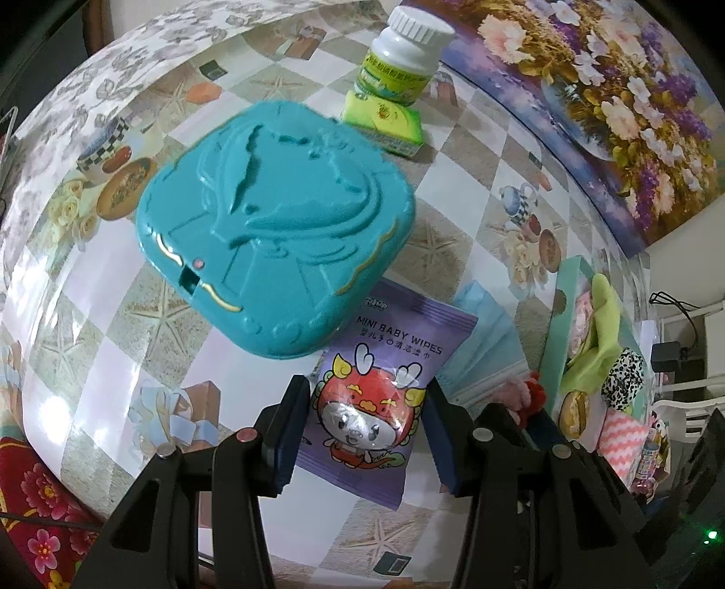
Prompt: Sweeping the blue face mask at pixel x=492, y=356 farther from the purple baby wipes pack: fingers go on which side of the blue face mask, right or left, in the camera view?
Response: left

Prompt: Shove the purple baby wipes pack toward the blue face mask: does it go right or left in this picture?
Response: right

Prompt: Lowering the maximum range of a depth filter until one of the blue face mask or the purple baby wipes pack is dropped, which goes first?
Response: the blue face mask

Prompt: Towing the blue face mask and the purple baby wipes pack away from the lens together, is the purple baby wipes pack the trailing one?
Response: yes

